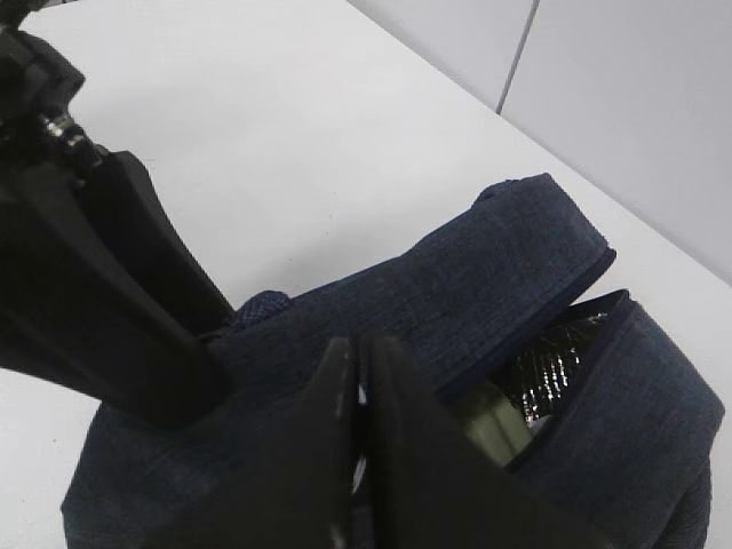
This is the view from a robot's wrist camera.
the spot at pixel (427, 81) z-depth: 611 millimeters
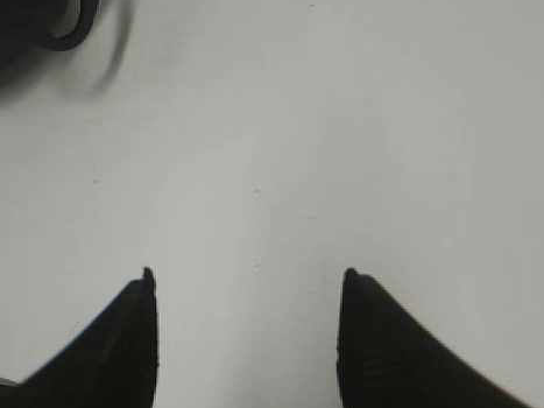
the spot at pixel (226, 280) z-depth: 363 millimeters
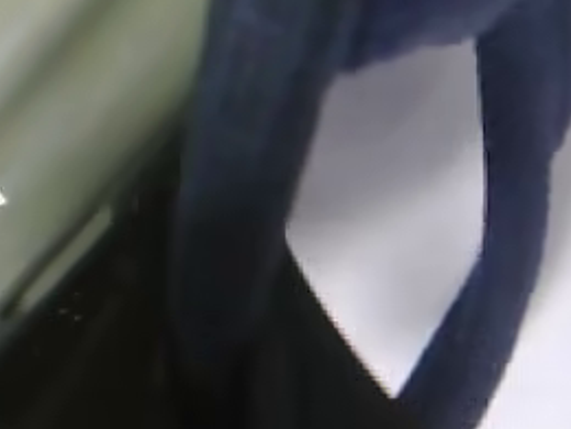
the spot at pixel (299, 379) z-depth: 89 millimeters
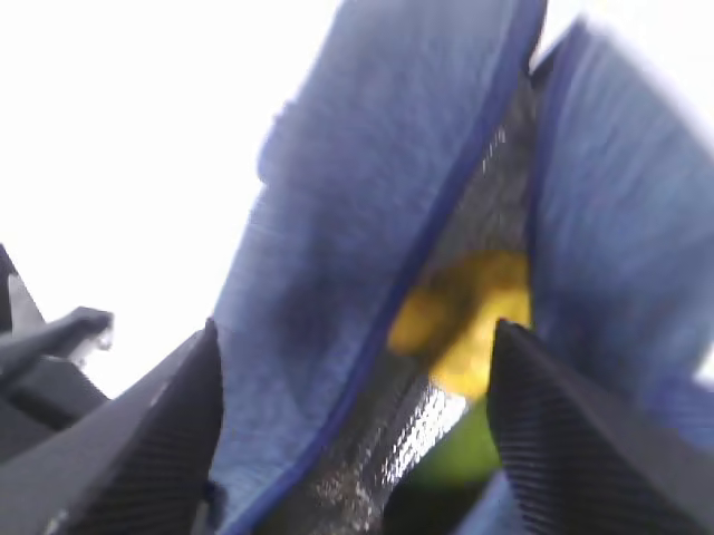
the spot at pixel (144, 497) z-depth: 81 millimeters
